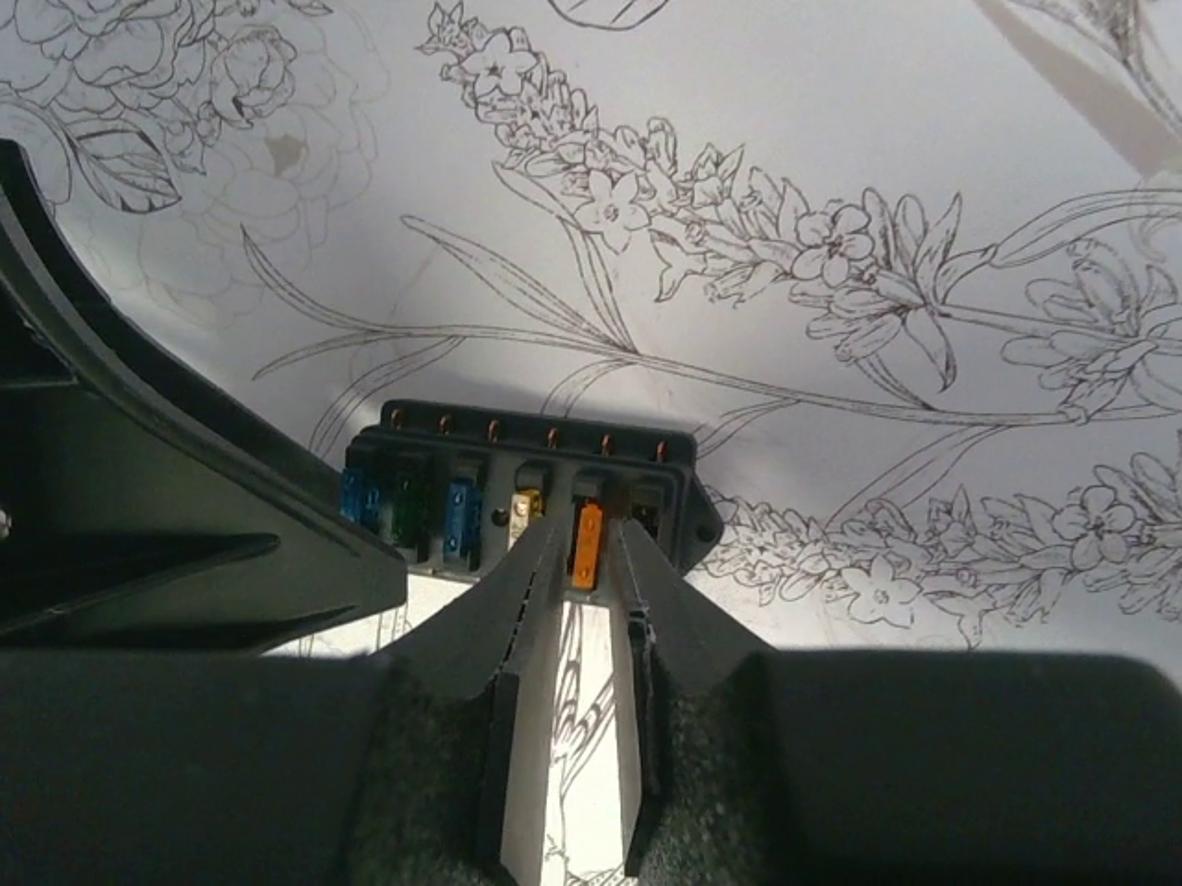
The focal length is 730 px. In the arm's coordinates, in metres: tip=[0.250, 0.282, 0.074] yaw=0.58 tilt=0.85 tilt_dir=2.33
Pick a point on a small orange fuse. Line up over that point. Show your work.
Small orange fuse: pixel (584, 573)
Going straight down, the gripper lands at: (599, 514)
Error right in the image ~ -0.003 m
Error up in the image ~ -0.014 m
Image right, in the arm's axes = (cos(yaw), sin(yaw)) = (cos(0.58), sin(0.58)) = (0.836, 0.548)
Image up, in the arm's axes = (-sin(yaw), cos(yaw)) = (-0.548, 0.836)
Move = error right * image right + error up * image up = -0.003 * (0.836, 0.548) + (-0.014) * (-0.548, 0.836) = (0.005, -0.013) m
Target = tip + move = (0.250, 0.282) + (0.005, -0.013) = (0.255, 0.269) m
Length of the move = sqrt(0.005**2 + (-0.013)**2) = 0.014 m
Lined up already (within 0.02 m)? 0.014 < 0.02, so yes
